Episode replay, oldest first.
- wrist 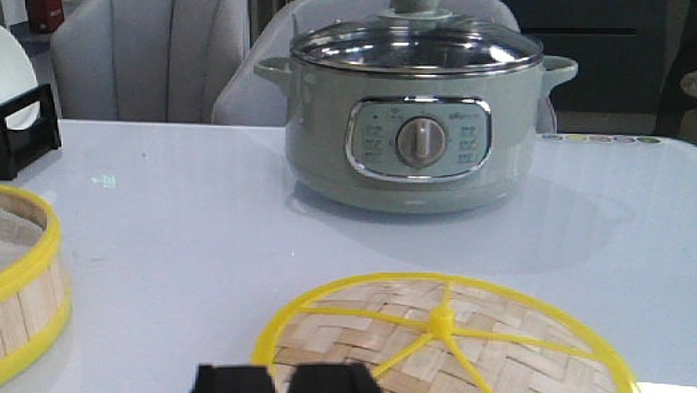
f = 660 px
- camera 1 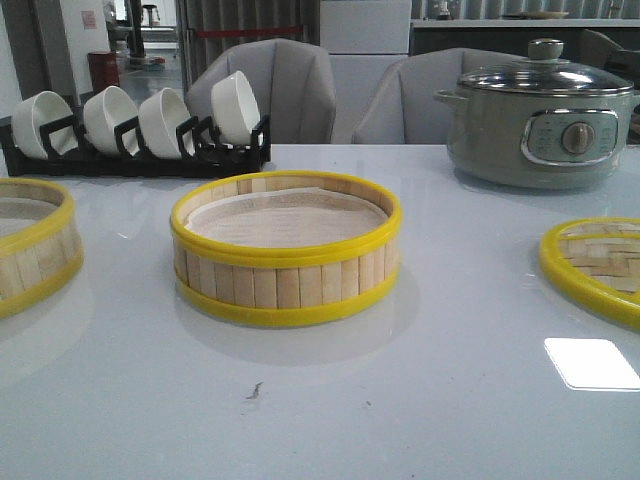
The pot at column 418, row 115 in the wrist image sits 543 mm from the camera.
